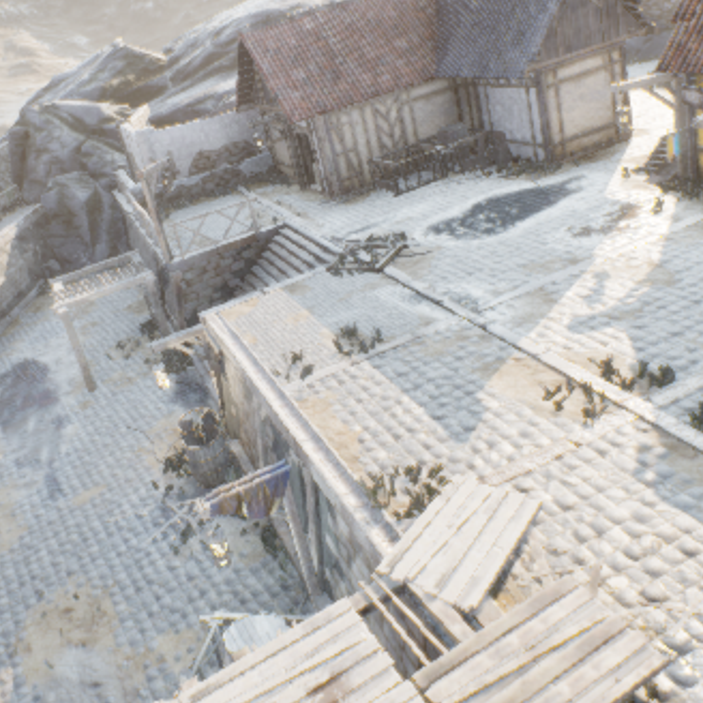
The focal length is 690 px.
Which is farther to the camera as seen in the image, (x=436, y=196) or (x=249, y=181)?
(x=249, y=181)

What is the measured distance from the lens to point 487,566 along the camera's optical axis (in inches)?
342

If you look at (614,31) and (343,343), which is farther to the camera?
(614,31)

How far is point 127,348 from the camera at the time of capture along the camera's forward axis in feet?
77.5

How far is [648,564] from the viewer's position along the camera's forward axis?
8.63m

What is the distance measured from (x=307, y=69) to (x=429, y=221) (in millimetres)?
7265

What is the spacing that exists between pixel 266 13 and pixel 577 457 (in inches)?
1419

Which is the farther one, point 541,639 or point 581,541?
point 581,541

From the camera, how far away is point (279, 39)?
21987mm

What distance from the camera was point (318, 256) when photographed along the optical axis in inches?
753

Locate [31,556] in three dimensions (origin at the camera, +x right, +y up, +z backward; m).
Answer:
(-7.18, -4.48, -15.37)

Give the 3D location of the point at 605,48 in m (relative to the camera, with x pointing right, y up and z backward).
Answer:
(7.36, 8.97, -20.17)

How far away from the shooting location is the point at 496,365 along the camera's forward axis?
41.0 ft

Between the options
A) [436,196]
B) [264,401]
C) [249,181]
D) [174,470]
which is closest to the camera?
[264,401]

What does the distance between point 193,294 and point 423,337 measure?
9965 mm

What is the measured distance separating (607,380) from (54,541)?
12.0 metres

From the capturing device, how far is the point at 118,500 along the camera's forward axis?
54.2 ft

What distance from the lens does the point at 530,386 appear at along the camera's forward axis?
11.8m

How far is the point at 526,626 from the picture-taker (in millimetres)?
7892

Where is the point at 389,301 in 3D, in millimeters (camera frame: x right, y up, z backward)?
(756, 1208, -15459)

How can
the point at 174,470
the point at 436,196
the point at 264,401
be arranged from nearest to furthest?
1. the point at 264,401
2. the point at 174,470
3. the point at 436,196

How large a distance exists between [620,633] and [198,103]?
3191 cm

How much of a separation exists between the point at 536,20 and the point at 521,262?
805cm
